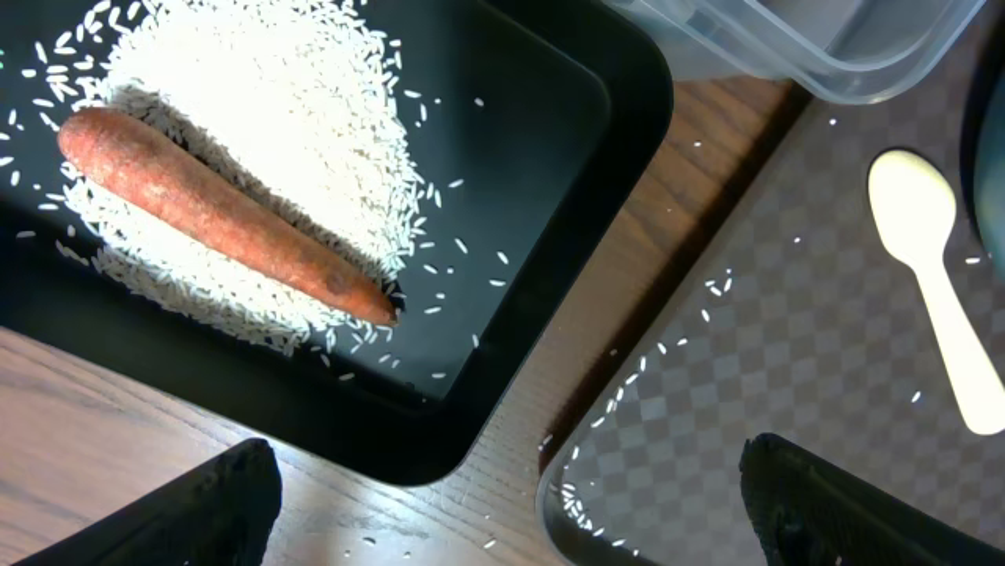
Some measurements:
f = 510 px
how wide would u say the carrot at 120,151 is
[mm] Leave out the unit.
22
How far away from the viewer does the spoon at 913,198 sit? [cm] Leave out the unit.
22.1
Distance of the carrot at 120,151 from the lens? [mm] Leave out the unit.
168
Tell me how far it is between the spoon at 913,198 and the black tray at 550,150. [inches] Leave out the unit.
6.4
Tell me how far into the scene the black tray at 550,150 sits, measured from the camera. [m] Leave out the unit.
0.206
